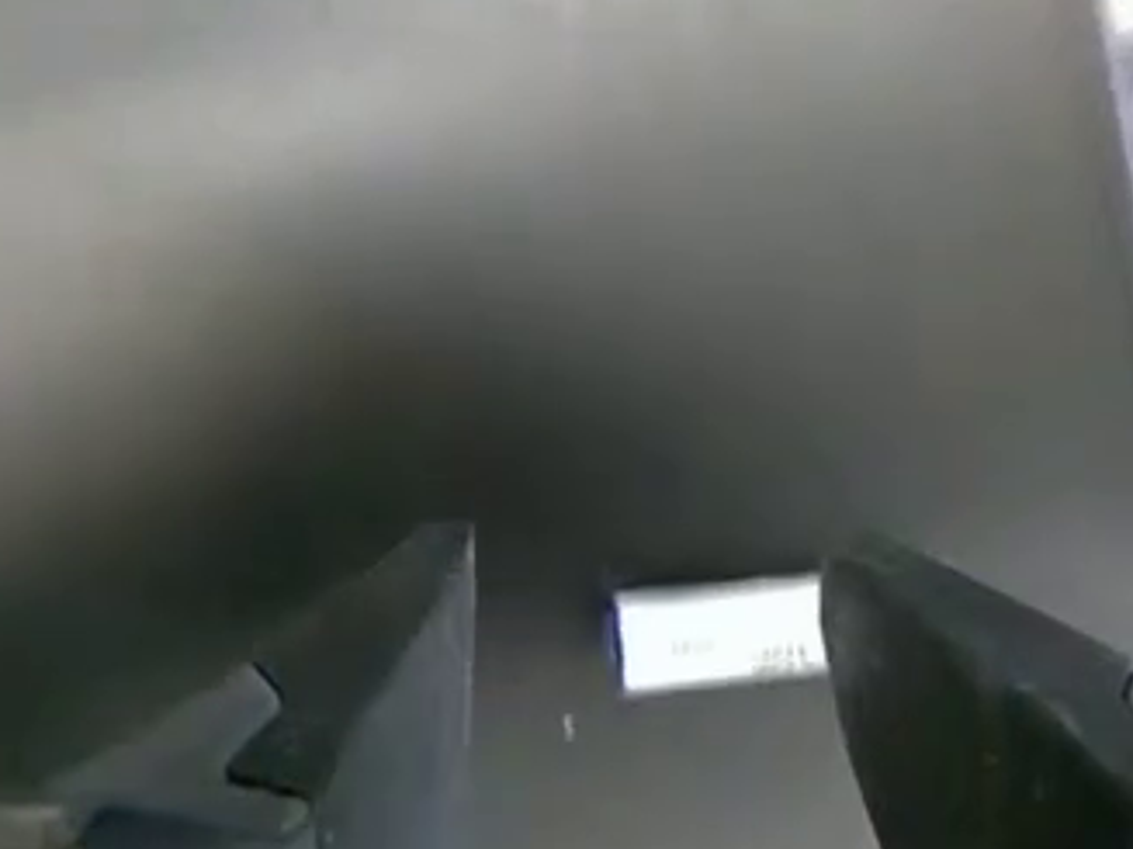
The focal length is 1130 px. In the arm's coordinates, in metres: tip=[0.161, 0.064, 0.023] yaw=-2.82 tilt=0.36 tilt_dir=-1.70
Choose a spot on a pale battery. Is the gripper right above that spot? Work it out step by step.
Pale battery: at (722, 635)
Where the gripper would land: (586, 532)
Error right in the picture ≈ 0.018 m
Error up in the picture ≈ -0.013 m
Picture right, in the arm's axes = (cos(yaw), sin(yaw)) = (cos(-2.82), sin(-2.82)) = (-0.949, -0.316)
Picture up, in the arm's axes = (-sin(yaw), cos(yaw)) = (0.316, -0.949)
Move = error right × picture right + error up × picture up = 0.018 × (-0.949, -0.316) + (-0.013) × (0.316, -0.949) = (-0.021, 0.007) m
Goal = tip + move = (0.161, 0.064) + (-0.021, 0.007) = (0.140, 0.071) m
Length of the move = √((-0.021)² + 0.007²) = 0.022 m
Lined up (within 0.02 m)? 0.022 ≥ 0.02, so no
